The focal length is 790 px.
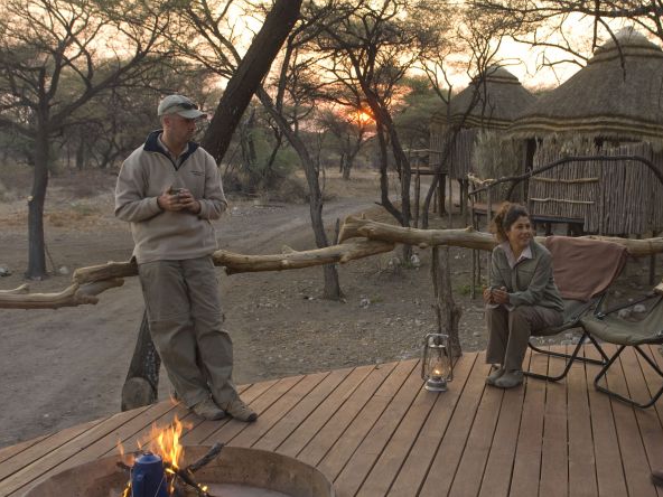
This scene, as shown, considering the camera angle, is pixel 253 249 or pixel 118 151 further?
pixel 118 151

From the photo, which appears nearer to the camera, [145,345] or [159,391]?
[145,345]

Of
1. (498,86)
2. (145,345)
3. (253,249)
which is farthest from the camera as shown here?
(498,86)

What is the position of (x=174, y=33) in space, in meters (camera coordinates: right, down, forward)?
(-3.02, -4.16, 15.54)

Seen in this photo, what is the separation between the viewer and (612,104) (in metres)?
15.1

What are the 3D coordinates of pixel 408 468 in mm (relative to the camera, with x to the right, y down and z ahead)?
(307, 877, 3132)

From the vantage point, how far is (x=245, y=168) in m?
31.2

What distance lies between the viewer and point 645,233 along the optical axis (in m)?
14.7

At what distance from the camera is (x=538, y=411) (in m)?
3.78

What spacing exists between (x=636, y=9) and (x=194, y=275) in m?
6.83

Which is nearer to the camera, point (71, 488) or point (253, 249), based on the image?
point (71, 488)

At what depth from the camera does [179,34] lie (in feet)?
50.9

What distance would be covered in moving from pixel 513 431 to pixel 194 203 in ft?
5.76

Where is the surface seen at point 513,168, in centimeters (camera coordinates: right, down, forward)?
(399, -176, 1707)

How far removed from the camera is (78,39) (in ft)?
53.3

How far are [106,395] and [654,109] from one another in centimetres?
1122

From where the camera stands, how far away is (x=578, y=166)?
13.9 meters

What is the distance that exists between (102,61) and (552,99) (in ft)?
32.8

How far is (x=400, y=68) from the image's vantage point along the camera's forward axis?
18379 mm

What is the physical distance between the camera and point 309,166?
13.9 meters

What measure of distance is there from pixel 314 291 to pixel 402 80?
34.0 feet

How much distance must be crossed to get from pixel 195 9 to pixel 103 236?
9384 millimetres

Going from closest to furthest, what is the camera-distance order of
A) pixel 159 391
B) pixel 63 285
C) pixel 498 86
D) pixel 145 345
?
pixel 145 345 < pixel 159 391 < pixel 63 285 < pixel 498 86
